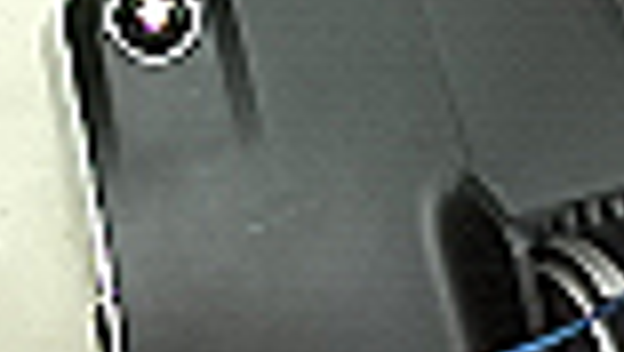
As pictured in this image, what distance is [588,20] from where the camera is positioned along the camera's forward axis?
52.8 cm

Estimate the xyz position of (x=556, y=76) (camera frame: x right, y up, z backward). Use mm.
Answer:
(179, 73, -514)

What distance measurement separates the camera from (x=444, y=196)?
1.459 feet

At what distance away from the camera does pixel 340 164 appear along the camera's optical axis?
1.461 feet

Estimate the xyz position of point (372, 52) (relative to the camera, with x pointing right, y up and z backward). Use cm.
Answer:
(3.9, 7.9, -45.7)

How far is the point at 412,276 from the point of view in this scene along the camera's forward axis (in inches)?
17.20

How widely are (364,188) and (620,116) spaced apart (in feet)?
0.709

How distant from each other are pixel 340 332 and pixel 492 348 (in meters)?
0.091

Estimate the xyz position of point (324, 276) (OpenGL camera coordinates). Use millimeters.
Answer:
(8, -58, -435)

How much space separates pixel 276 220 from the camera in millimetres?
437

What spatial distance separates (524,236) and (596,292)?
52mm

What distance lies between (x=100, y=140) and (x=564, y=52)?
328 mm

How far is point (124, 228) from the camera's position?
1.401 ft

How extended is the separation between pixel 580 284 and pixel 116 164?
267 millimetres

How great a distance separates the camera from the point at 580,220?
1.613 feet

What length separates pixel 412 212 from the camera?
17.49 inches

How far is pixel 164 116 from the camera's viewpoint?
17.07 inches

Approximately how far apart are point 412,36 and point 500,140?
0.326 ft
